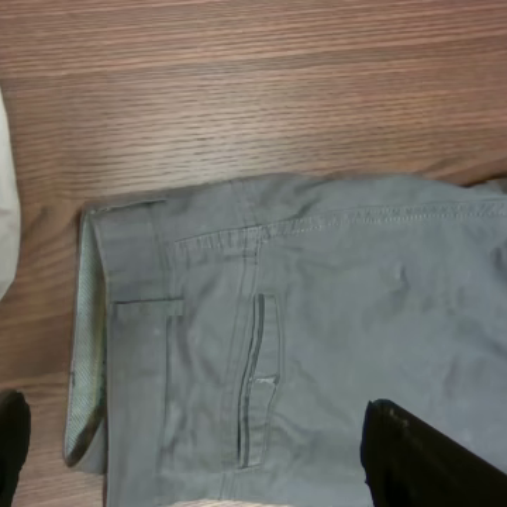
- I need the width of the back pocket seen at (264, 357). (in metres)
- 0.029 metres
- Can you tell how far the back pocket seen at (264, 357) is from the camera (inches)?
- It's roughly 14.5 inches from the lens.
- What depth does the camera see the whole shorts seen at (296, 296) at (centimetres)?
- I'd say 36.8 centimetres.
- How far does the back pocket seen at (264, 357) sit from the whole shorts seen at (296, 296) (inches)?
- Looks like 2.2 inches.
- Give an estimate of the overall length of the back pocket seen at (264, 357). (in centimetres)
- That's around 14.0 centimetres.
